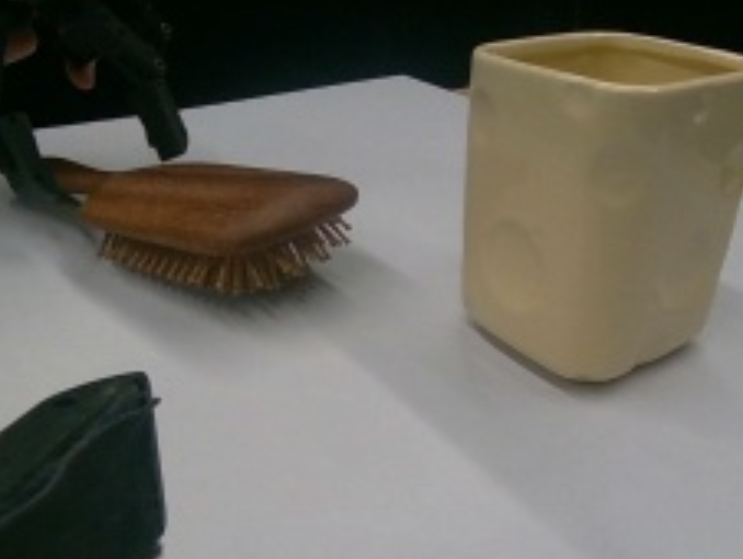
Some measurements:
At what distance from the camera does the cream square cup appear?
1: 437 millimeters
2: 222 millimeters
2
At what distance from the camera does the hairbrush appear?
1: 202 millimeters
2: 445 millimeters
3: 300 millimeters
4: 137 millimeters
3
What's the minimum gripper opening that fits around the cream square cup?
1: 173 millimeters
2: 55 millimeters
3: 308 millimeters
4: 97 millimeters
4
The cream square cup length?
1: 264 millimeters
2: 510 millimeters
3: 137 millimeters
3
